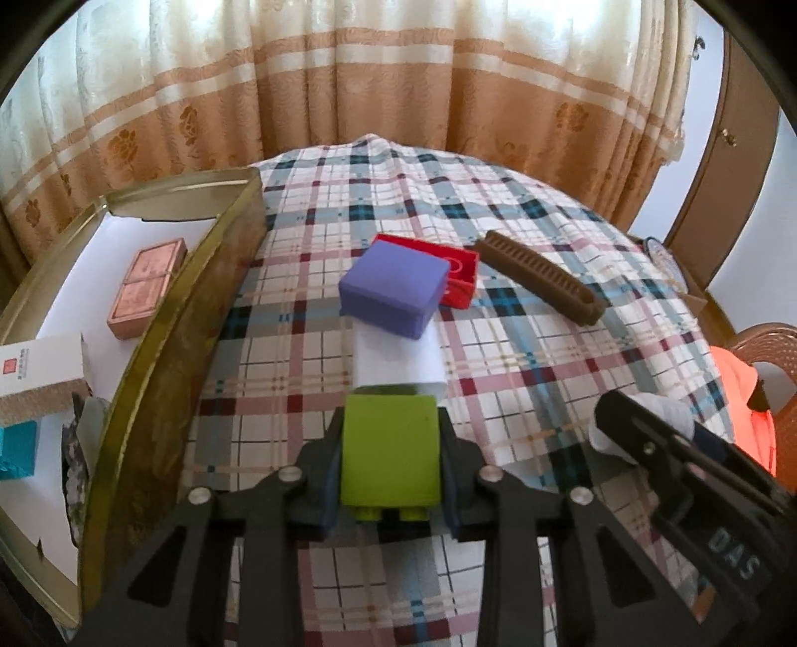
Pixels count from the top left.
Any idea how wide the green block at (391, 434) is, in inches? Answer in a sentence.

In reality, the green block at (391, 434) is 1.2 inches wide.

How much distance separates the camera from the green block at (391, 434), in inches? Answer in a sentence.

Seen from the camera, the green block at (391, 434) lies at a depth of 3.8 inches.

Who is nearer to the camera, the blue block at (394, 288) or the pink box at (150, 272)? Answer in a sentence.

Of the pink box at (150, 272) and the blue block at (394, 288), the one nearer the lens is the blue block.

